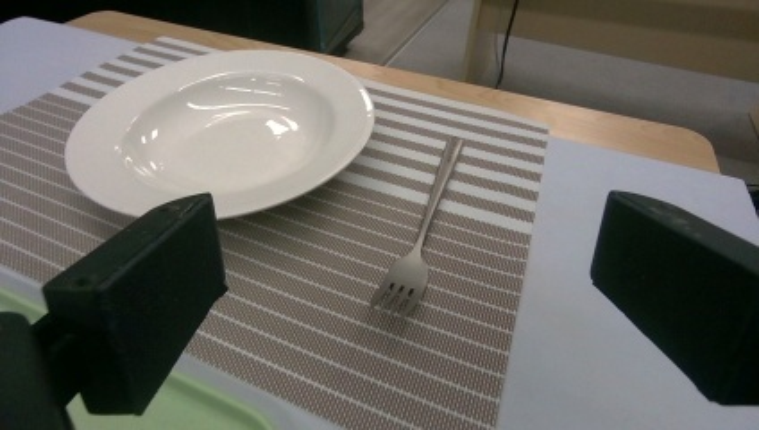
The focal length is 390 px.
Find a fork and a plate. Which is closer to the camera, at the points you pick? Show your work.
Fork: at (400, 292), depth ~ 22.5 cm
Plate: at (238, 124), depth ~ 32.8 cm
Comparison: 22.5 < 32.8
Closer to the camera: fork
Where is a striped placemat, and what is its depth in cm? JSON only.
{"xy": [380, 371], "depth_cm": 19.5}
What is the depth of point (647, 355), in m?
0.20
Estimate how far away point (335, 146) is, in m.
0.27
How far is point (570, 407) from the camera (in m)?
0.18
